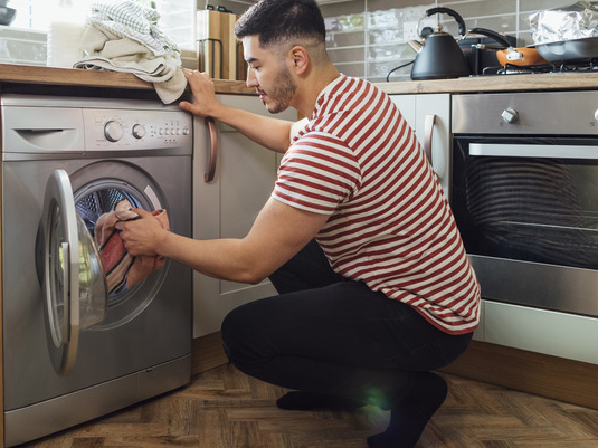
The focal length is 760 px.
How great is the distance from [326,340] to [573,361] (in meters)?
0.89

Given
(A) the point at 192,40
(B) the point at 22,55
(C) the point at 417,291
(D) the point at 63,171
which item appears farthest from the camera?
(A) the point at 192,40

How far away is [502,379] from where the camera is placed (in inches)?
92.7

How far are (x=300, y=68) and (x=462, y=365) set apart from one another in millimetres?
1197

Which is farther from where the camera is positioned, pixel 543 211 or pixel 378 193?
pixel 543 211

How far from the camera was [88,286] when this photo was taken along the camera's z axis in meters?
1.49

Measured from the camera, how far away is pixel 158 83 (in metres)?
2.01

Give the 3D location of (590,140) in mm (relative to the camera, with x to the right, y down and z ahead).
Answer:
(788, -227, 2079)

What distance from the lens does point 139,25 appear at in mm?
2020

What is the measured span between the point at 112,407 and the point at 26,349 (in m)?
0.34

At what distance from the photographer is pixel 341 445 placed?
190 centimetres

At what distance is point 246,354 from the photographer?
1780 mm

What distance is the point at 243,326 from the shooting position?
177 centimetres

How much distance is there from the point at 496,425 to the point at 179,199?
41.6 inches

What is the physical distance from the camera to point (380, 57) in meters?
3.08

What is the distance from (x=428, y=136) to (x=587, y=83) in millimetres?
488

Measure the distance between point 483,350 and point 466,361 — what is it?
73 millimetres

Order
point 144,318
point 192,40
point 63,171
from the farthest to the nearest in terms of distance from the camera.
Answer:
1. point 192,40
2. point 144,318
3. point 63,171

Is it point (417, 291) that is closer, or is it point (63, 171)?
point (63, 171)

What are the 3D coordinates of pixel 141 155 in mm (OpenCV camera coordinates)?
(-414, -179, 1990)

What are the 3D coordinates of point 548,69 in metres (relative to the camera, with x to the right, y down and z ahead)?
(0.73, -0.45, 2.25)

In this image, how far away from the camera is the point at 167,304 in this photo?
2.13 m
